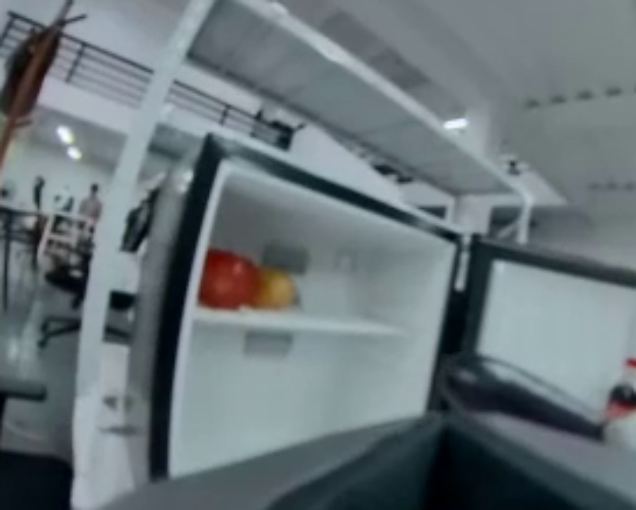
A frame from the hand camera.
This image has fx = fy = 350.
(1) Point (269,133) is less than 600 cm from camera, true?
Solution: No.
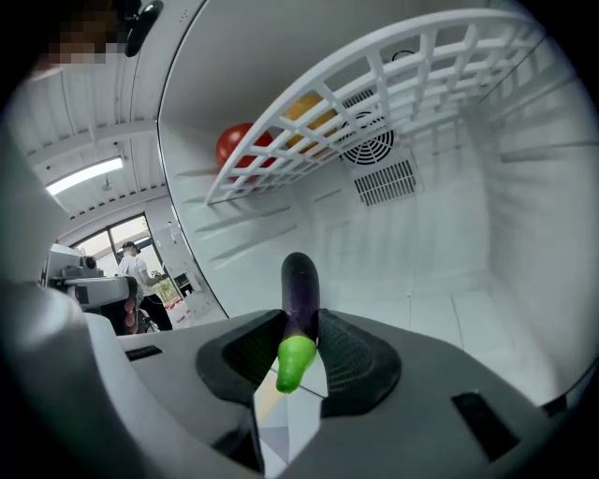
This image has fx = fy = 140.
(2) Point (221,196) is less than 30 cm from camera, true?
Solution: Yes.
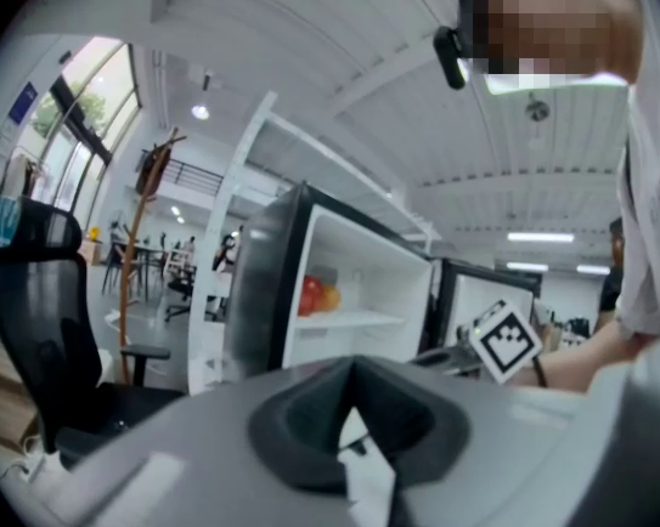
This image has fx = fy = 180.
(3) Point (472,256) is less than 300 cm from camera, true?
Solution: No.
